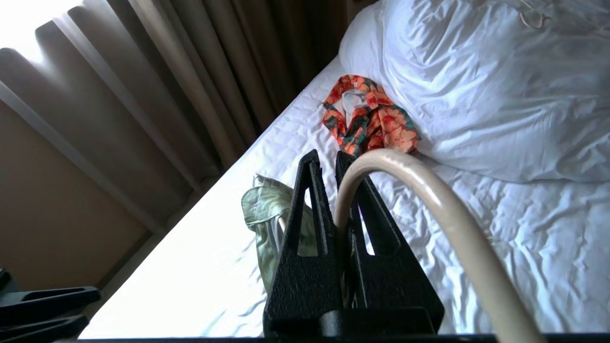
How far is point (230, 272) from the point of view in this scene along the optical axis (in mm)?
861

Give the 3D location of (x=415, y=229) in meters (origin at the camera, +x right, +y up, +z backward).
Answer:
(0.301, -0.158, -0.831)

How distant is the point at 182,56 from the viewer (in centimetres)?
145.7

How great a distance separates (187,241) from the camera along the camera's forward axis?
0.950 m

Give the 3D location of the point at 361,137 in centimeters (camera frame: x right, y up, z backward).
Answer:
(17.7, 11.0, -97.1)

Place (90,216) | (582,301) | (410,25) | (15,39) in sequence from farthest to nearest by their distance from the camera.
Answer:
(90,216), (15,39), (410,25), (582,301)

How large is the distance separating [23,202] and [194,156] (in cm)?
84.4

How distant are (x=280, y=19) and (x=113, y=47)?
0.936 metres

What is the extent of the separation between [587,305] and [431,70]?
2.182 ft

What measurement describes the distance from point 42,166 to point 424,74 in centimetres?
159.2

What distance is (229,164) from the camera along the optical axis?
6.222 feet

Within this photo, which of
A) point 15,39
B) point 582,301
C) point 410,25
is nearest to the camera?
point 582,301

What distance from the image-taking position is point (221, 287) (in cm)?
83.9

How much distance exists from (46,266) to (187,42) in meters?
1.274

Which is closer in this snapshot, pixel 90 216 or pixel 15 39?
pixel 15 39

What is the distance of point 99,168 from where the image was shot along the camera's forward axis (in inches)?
59.79

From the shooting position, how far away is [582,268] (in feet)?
2.240

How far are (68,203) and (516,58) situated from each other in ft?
6.126

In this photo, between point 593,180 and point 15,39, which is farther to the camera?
point 15,39

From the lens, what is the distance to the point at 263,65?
72.67 inches

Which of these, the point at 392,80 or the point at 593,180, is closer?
the point at 593,180

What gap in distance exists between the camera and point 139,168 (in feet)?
5.563

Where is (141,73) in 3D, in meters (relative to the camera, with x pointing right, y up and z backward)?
(-0.833, 0.501, -1.540)
